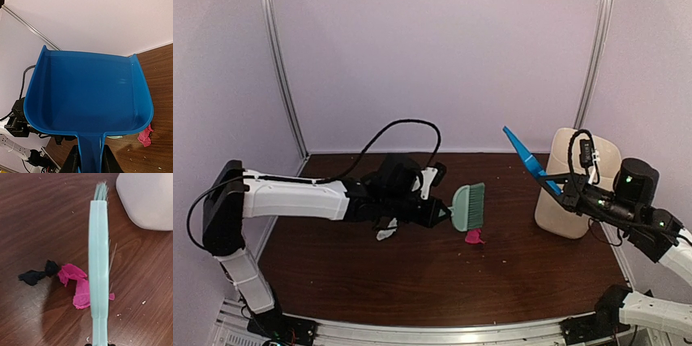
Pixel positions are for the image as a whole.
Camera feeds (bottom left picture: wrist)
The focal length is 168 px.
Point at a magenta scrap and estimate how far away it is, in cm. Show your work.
Location: (82, 296)
Opposite edges: (66, 264), (88, 306)
Apparent size = sqrt((88 - 66)^2 + (306 - 264)^2) = 47 px
Real size: about 7.3 cm
Distance = focal length * real size / apparent size = 168 * 7.3 / 47 = 26.1 cm
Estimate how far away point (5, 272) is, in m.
0.23
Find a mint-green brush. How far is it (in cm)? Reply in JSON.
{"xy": [99, 280], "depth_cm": 8.2}
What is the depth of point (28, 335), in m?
0.20
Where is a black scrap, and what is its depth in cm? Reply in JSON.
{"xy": [38, 273], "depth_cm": 23.4}
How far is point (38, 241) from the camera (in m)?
0.27
